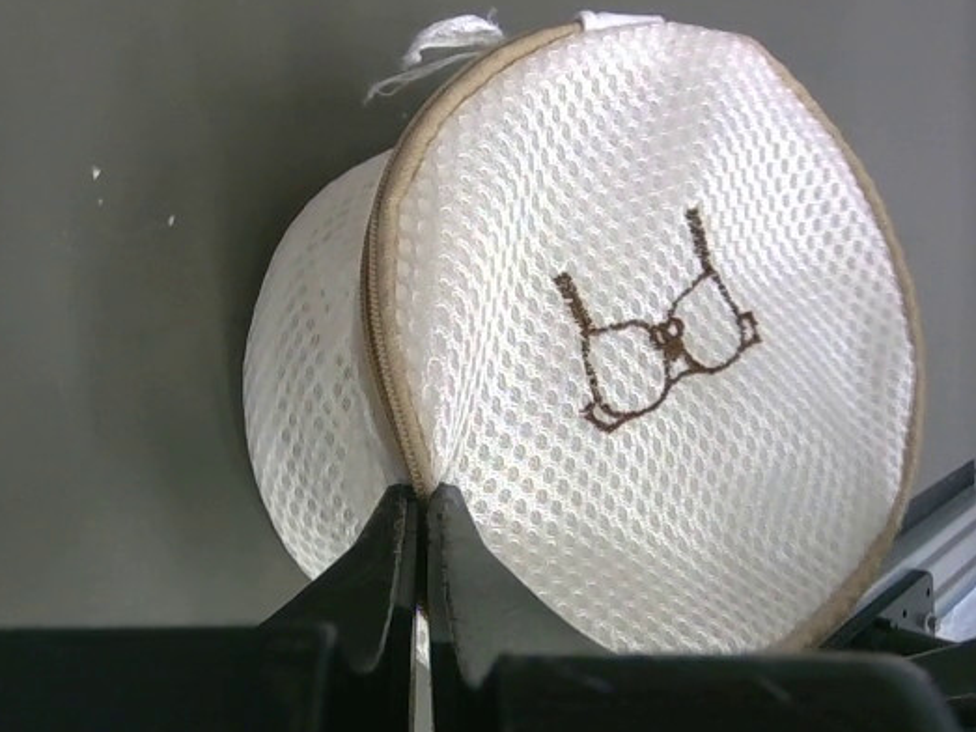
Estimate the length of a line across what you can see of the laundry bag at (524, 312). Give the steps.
Real span ≈ 17.9 cm
Edges: (273, 262), (921, 392)
Span in pixels = √((921 - 273)² + (392 - 262)²) = 661 px
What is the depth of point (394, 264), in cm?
13.9
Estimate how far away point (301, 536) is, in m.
0.196
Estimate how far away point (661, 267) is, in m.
0.173
